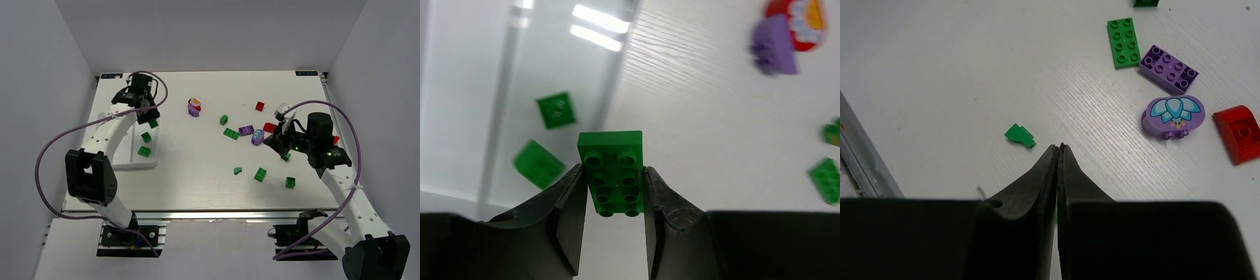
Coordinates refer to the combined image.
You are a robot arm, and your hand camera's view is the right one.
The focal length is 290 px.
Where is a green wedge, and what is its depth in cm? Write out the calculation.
Position in the image: (1020, 134)
Edge pixels: (1010, 127), (1031, 147)
Span in pixels = √((1031 − 1010)² + (147 − 127)²) = 29 px
Real span ≈ 3.3 cm
Depth = focal length × real span ÷ span in pixels = 290 × 3.3 ÷ 29 = 33.0 cm
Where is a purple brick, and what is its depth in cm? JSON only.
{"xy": [1169, 68], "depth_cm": 33.6}
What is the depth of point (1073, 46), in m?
0.37
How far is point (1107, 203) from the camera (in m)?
0.04
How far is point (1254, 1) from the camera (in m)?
0.37
